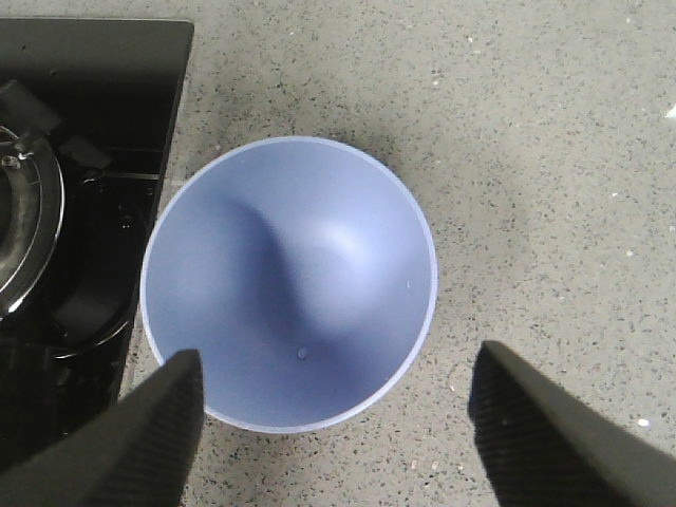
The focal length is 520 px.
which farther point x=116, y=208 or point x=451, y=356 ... point x=116, y=208
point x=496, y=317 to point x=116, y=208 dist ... 25.9 cm
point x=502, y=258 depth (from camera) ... 32.1 cm
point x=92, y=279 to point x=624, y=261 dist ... 33.5 cm
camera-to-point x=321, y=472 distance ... 29.8 cm
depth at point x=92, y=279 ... 34.1 cm
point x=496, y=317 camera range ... 31.1 cm
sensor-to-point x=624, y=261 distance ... 31.3 cm
